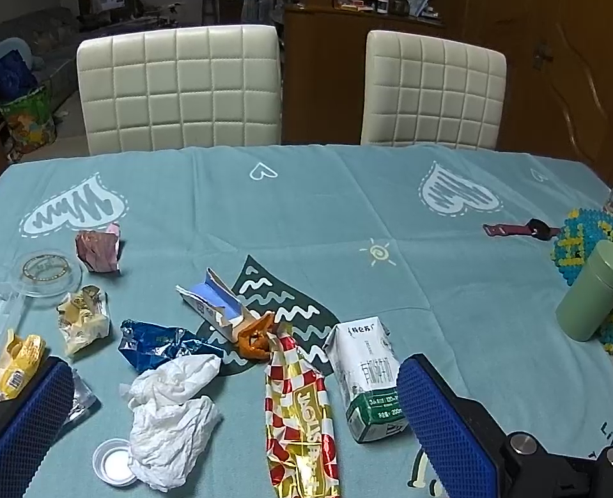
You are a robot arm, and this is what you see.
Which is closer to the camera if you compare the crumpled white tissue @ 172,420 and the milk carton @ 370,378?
crumpled white tissue
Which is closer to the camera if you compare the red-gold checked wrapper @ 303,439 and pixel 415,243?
red-gold checked wrapper @ 303,439
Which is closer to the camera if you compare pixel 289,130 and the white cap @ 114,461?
white cap @ 114,461
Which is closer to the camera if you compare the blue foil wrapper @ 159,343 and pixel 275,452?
pixel 275,452
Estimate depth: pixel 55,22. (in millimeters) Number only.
3693
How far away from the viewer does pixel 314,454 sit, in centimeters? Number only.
27.3
